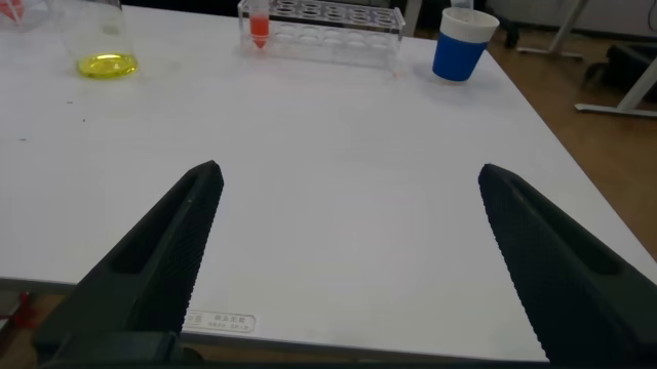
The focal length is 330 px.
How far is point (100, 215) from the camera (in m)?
0.270
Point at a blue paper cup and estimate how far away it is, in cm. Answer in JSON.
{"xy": [468, 26], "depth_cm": 43.6}
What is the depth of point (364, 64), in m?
0.522
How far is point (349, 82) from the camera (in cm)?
47.8
